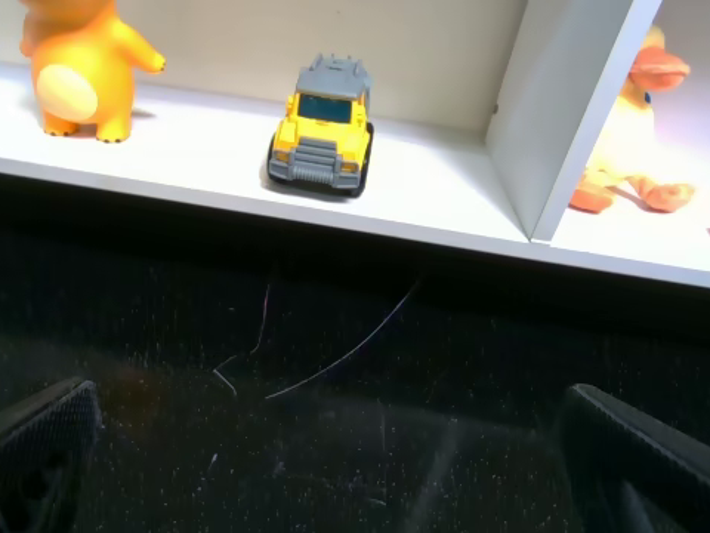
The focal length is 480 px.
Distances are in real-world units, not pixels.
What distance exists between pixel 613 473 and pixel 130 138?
353mm

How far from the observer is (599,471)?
8.7 centimetres

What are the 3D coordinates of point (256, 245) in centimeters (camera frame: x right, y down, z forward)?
(-8.6, -1.9, 41.2)

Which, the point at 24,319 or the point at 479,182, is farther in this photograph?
the point at 479,182

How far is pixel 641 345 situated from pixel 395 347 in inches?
7.56

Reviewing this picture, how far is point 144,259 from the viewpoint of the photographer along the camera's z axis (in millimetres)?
371

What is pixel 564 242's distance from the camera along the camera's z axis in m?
0.31

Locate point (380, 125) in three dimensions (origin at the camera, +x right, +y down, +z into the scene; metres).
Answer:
(0.022, -0.127, 0.437)

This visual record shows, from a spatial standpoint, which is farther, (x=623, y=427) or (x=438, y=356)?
(x=438, y=356)

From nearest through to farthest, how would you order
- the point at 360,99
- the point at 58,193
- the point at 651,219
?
the point at 360,99
the point at 651,219
the point at 58,193

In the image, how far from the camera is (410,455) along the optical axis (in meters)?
0.27

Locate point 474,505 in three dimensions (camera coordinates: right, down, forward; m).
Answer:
(0.060, 0.123, 0.253)

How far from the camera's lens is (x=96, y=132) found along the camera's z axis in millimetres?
326

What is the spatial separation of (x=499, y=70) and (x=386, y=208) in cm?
20.5

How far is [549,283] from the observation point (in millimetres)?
435

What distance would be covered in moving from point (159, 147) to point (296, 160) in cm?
12.1

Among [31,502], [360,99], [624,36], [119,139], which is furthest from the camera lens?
[119,139]

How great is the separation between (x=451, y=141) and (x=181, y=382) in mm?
298

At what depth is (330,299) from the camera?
0.37 metres

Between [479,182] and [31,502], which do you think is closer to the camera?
[31,502]

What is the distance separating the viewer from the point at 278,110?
43.1 cm

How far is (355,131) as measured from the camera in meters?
0.29

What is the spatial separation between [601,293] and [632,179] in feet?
0.34
